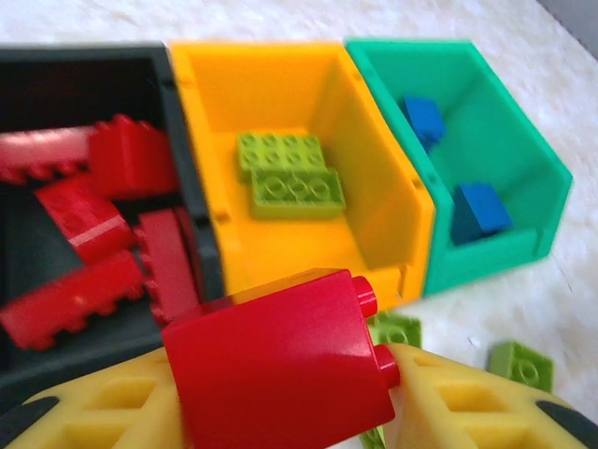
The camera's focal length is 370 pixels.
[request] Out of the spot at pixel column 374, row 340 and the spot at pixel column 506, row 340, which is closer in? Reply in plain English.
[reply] The spot at pixel column 374, row 340.
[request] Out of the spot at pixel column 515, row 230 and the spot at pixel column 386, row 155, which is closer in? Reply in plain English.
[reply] The spot at pixel column 386, row 155.
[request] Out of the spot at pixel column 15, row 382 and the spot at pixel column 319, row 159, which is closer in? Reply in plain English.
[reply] The spot at pixel column 15, row 382.
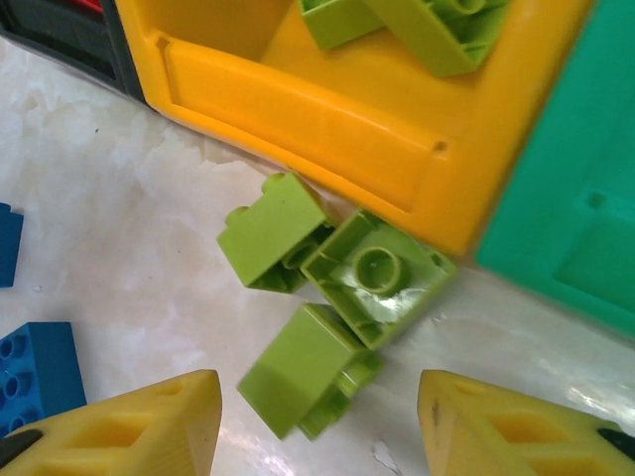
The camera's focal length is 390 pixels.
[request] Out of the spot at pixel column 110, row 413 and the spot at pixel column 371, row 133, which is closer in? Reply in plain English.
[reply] The spot at pixel column 110, row 413.
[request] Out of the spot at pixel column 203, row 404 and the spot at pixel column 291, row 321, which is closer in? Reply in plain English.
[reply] The spot at pixel column 203, row 404.
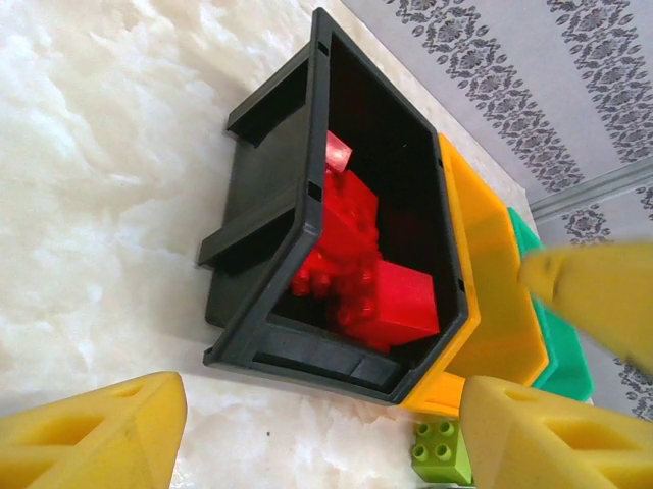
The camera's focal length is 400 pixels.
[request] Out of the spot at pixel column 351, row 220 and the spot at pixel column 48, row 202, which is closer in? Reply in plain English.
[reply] The spot at pixel column 48, row 202.
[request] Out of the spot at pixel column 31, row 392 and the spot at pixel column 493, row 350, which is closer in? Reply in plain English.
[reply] The spot at pixel column 31, row 392.
